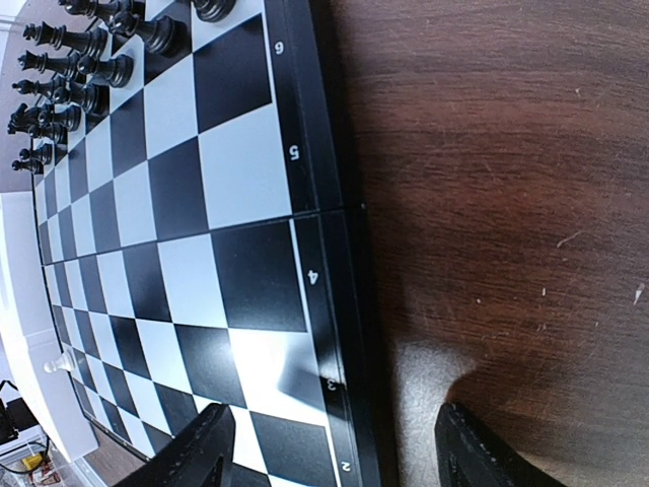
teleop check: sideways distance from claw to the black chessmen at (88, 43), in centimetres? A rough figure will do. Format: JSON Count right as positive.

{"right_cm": -13}

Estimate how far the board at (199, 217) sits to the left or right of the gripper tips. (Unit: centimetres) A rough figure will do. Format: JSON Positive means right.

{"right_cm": -4}

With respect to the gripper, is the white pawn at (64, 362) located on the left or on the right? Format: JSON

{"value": "left"}

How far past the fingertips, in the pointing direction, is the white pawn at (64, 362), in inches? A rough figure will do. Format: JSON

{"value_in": 3}

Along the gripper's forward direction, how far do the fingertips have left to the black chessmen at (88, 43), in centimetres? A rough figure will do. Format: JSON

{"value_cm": 9}

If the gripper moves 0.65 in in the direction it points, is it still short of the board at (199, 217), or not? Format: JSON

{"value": true}

